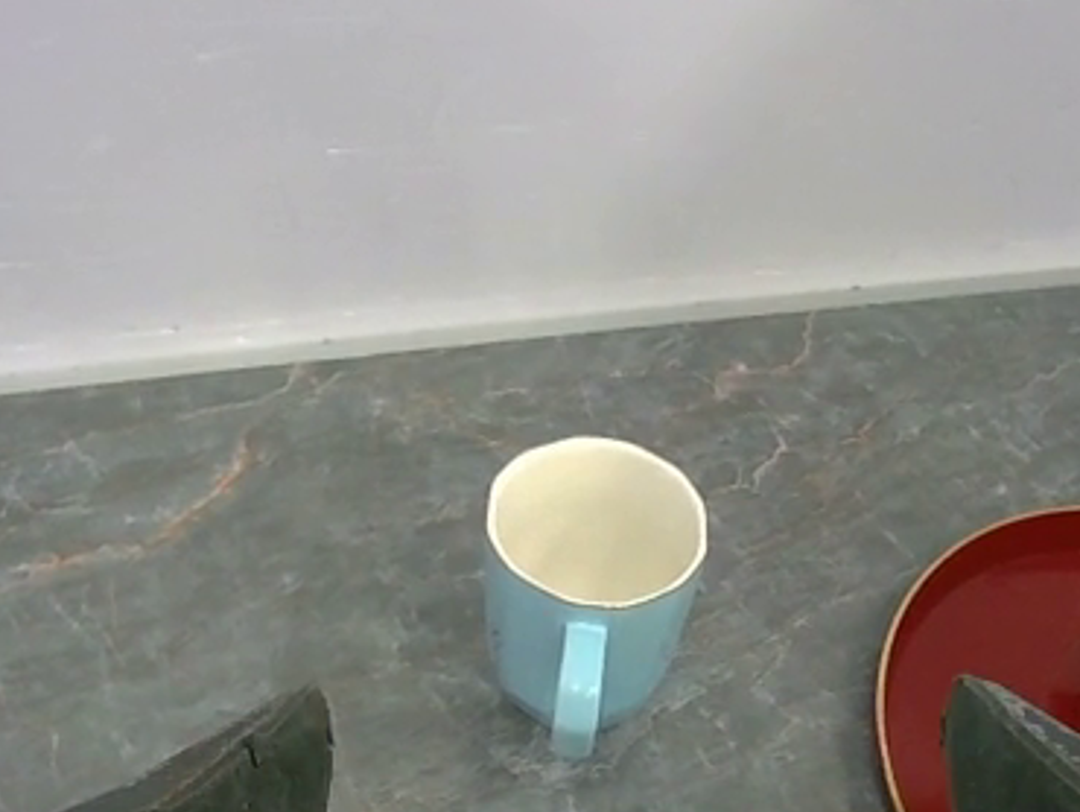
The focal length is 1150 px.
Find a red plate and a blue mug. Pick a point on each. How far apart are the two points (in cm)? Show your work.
Red plate: pixel (1008, 606), depth ≈ 56.8 cm
Blue mug: pixel (594, 524), depth ≈ 46.7 cm
Offset in the image plane ≈ 20.4 cm
Depth offset = 56.8 - 46.7 = 10.1 cm
Distance = sqrt(offset in the image plane^2 + depth offset^2) = sqrt(20.4^2 + 10.1^2) = 22.8 cm
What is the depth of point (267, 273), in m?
0.606
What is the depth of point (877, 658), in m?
0.542
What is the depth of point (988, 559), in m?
0.574
